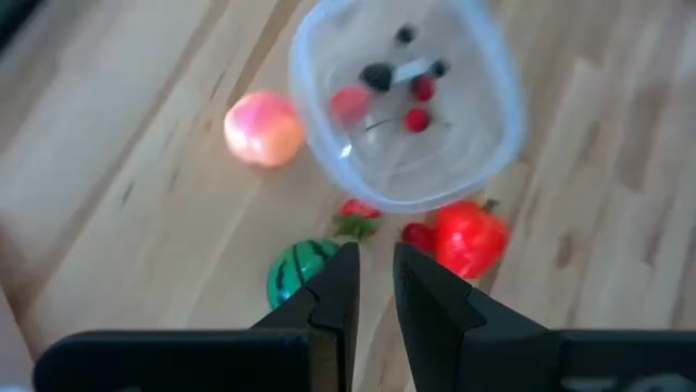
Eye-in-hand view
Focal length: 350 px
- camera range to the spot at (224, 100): 10.4 inches
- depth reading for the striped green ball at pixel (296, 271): 8.6 inches
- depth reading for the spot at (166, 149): 9.9 inches
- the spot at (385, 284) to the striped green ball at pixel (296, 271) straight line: 3.8 inches
